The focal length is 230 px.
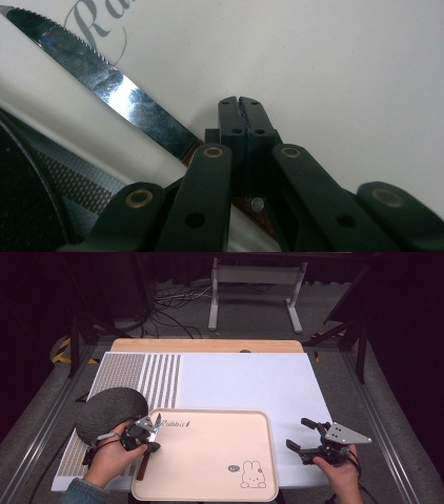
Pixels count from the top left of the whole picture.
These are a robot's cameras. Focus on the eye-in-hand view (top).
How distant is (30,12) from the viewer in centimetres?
10.6

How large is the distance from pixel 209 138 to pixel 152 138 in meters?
0.03

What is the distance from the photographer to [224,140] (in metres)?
0.08

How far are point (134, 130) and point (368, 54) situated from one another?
13.0cm

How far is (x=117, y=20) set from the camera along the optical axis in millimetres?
110

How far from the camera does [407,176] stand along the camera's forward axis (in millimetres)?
121

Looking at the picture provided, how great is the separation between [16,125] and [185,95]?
66mm

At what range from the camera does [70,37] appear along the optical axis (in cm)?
10.7

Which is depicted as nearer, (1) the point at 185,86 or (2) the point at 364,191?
(2) the point at 364,191

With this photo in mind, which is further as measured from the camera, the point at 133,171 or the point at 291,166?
the point at 133,171

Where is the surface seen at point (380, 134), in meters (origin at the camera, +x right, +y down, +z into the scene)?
(0.085, 0.005, 0.121)

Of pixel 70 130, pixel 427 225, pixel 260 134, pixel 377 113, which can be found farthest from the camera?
pixel 377 113

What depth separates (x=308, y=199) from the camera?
2.18 inches

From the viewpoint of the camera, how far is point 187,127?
0.11m

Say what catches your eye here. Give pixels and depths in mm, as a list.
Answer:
- knife [112,89]: 107 mm

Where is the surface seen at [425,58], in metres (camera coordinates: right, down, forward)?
(0.116, -0.039, 0.129)

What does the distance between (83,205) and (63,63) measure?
2.60 inches

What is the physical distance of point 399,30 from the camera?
129 mm
